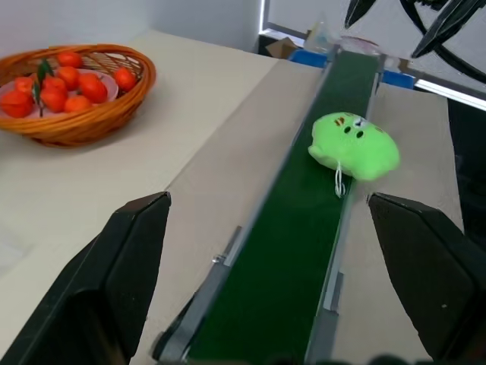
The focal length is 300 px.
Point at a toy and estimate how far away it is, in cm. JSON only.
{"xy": [350, 144], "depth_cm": 33.5}
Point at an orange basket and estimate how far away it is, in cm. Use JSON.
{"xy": [80, 128], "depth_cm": 39.6}
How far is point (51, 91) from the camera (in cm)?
44.6
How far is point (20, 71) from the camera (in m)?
0.462
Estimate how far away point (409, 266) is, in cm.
7.9
